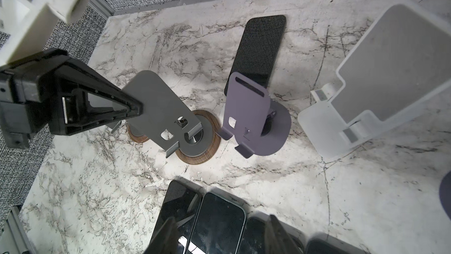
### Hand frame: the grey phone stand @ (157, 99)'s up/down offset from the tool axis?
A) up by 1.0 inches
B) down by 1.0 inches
A)

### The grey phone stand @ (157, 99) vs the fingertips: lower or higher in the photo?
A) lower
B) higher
B)

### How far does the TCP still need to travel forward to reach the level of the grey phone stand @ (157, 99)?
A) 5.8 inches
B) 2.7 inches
A)

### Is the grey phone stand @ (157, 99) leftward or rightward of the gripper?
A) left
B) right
A)

